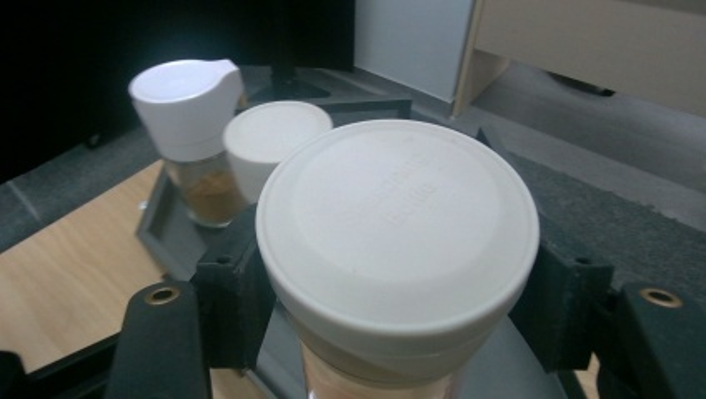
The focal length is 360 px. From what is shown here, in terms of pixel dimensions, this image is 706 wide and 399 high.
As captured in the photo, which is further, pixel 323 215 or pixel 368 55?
pixel 368 55

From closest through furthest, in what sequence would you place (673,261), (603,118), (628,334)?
1. (628,334)
2. (673,261)
3. (603,118)

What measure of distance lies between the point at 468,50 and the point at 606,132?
78.4cm

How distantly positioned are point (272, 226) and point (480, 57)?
1797 mm

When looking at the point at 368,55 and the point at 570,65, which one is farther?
the point at 368,55

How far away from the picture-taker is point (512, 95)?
1894mm

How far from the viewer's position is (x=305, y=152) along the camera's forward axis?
88mm

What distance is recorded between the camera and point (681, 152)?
1.572 m

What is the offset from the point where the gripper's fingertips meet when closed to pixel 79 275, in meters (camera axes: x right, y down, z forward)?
(-0.371, 0.094, 0.363)

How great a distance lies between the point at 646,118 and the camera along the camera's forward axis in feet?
5.716

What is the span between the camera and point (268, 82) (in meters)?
1.880

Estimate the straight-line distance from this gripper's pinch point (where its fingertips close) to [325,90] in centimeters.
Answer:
185.2

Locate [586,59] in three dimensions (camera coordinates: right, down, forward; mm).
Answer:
(827, -497, 1268)

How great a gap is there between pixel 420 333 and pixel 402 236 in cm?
1.9

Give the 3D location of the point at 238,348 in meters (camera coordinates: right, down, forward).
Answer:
(-0.024, 0.032, 0.077)

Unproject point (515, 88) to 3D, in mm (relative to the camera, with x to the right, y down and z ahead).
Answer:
(873, -595, 1935)

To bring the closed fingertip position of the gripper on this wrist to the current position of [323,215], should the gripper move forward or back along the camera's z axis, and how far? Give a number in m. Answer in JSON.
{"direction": "back", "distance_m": 0.037}

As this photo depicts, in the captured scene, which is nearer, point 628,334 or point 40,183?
point 628,334

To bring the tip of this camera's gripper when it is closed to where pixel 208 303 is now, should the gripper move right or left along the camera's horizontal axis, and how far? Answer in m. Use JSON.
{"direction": "left", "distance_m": 0.039}

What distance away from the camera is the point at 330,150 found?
0.289 feet

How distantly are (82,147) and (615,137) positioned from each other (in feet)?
7.862

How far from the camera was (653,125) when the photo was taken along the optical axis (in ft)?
5.603

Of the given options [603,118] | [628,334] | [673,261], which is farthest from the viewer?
[603,118]

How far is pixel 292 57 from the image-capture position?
65.23 inches

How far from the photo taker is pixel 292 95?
1.747m

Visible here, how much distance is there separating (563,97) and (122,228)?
80.94 inches

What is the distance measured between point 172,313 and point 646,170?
191.9 cm
